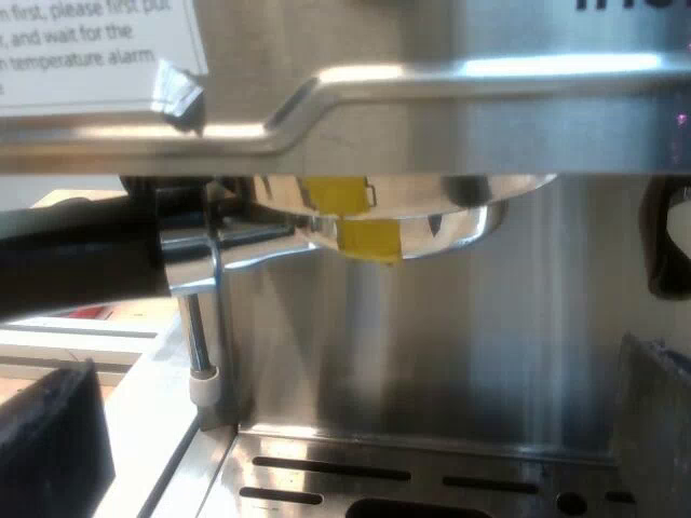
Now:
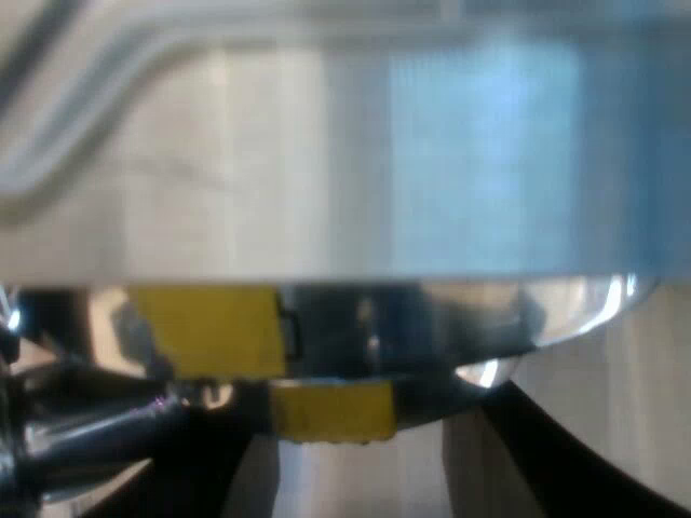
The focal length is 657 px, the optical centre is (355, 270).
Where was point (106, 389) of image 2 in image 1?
[253, 221]
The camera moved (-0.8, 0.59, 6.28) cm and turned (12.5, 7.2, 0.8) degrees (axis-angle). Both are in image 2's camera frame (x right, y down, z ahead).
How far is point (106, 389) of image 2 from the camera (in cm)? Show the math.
In image 1: (253, 221)
Lens distortion: small
With the camera's turn undone = (253, 221) rotated by (-12.5, -7.2, -0.8) degrees = (165, 368)
Parallax in x = 165 - 106 = 59 px
Pixels from centre = 165 - 355 = -190 px
Depth = (focal length × move right - pixels from centre × move ahead) / parallax = (657 × (-0.8) - (-190) × 6.28) / 59 = (-525.6 - (-1193.2)) / 59 = 667.6 / 59 = 11.3 cm
